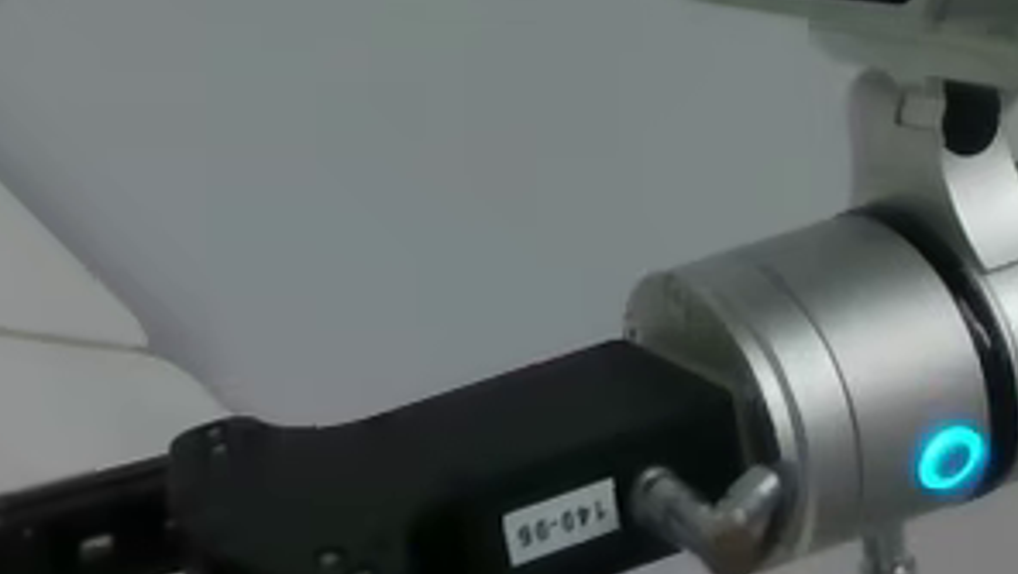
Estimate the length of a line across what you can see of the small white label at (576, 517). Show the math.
Actual span ≈ 2.3 cm
Edges: (507, 542), (617, 503)
Span in pixels = √((617 - 507)² + (542 - 503)²) = 117 px
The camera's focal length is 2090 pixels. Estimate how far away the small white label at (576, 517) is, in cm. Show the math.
Depth = focal length · actual span / span in pixels = 2090 · 2.3 / 117 = 41.1 cm
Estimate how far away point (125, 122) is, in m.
0.970
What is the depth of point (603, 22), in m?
0.907
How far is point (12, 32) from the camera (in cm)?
99.8
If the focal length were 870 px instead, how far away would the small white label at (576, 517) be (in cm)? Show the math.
Depth = focal length · actual span / span in pixels = 870 · 2.3 / 117 = 17.1 cm
